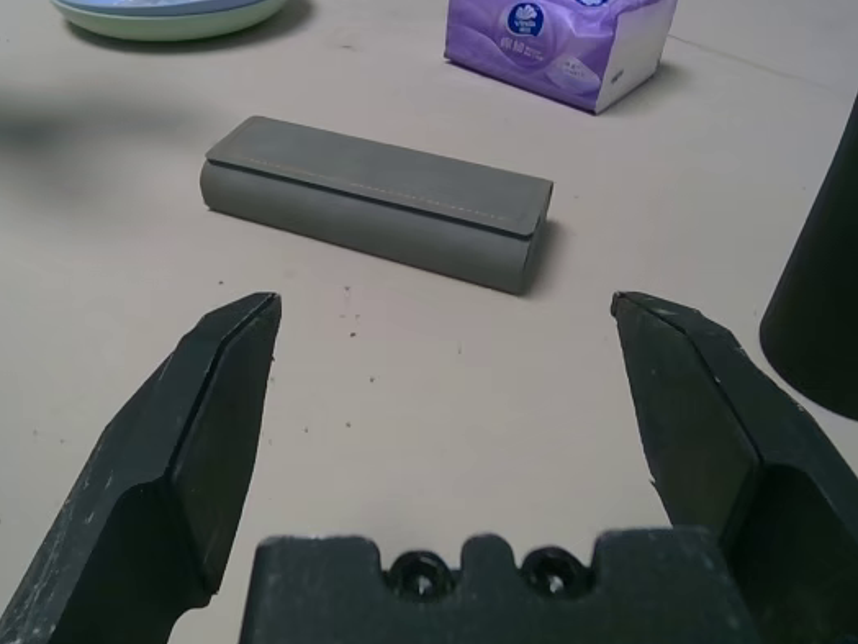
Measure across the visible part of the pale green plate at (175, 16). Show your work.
True span ≈ 14.5 cm
Endpoints: (70, 22), (276, 11)
Span in pixels = √((276 - 70)² + (22 - 11)²) = 206 px
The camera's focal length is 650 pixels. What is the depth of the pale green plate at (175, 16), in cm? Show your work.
Depth = focal length × true span / span in pixels = 650 × 14.5 / 206 = 45.8 cm
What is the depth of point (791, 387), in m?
0.225
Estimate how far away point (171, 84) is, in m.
0.404
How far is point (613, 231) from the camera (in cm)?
29.6
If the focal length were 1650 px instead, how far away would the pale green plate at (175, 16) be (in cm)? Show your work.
Depth = focal length × true span / span in pixels = 1650 × 14.5 / 206 = 116.1 cm
